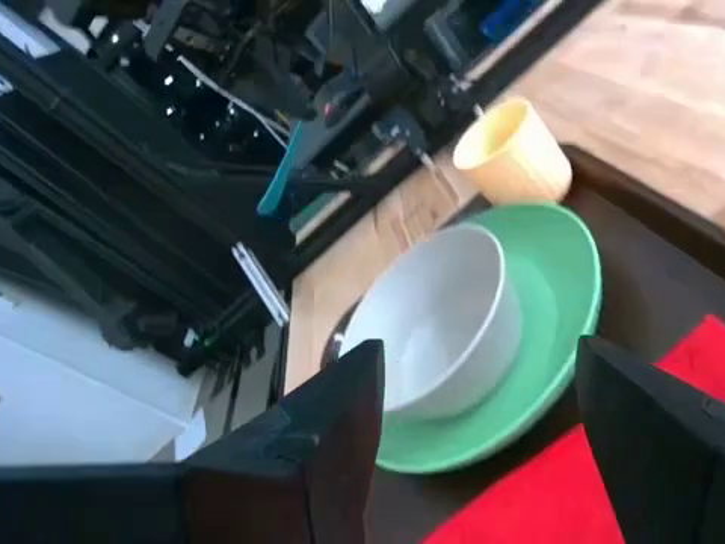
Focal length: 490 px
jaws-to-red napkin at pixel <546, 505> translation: Right 6cm; down 17cm; forward 12cm
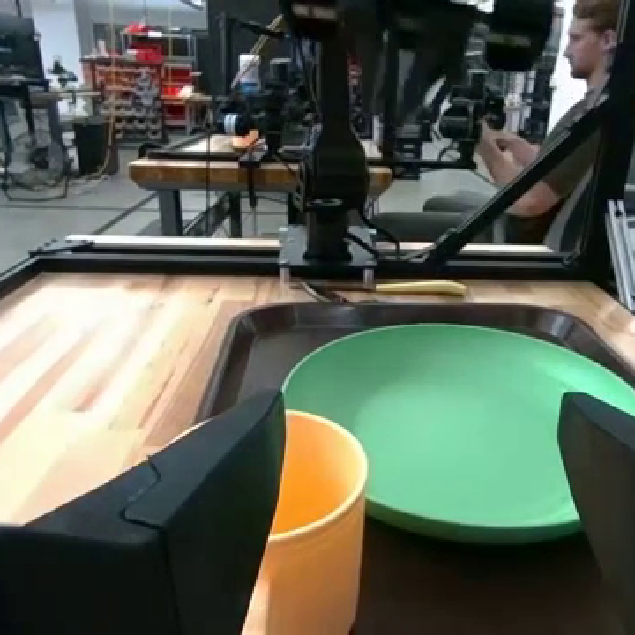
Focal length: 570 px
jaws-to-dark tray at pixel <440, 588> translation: Right 2cm; down 18cm; forward 14cm
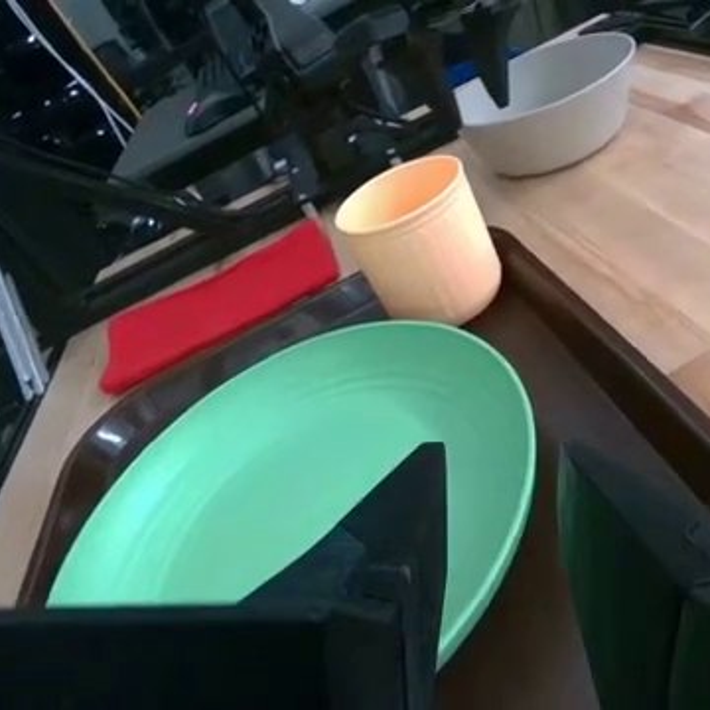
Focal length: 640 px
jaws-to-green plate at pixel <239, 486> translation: Left 13cm; down 15cm; forward 23cm
